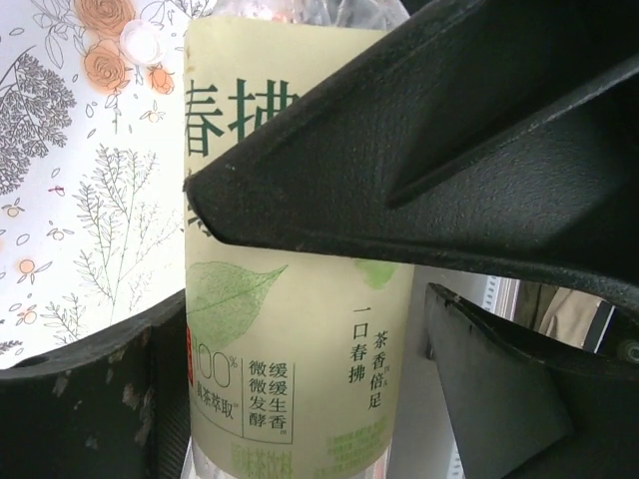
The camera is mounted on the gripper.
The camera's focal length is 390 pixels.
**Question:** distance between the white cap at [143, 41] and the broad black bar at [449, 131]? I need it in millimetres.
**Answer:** 303 millimeters or so.

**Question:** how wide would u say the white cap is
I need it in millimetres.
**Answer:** Something like 28 millimeters.

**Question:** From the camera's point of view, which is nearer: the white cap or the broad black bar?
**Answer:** That would be the broad black bar.

